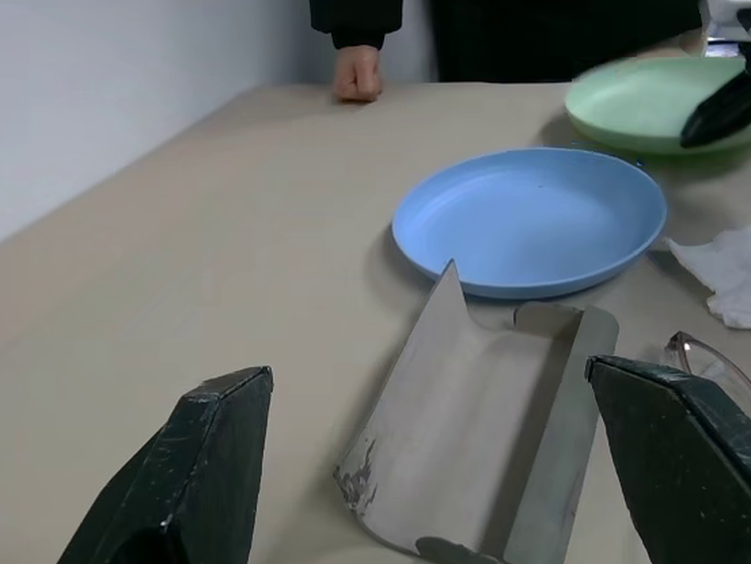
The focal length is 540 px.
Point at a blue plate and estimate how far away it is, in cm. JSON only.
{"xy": [528, 220], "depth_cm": 39.8}
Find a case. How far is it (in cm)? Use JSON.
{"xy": [480, 462], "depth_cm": 25.2}
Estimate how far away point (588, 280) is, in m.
0.318
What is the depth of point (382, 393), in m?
0.259
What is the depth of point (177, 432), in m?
0.072
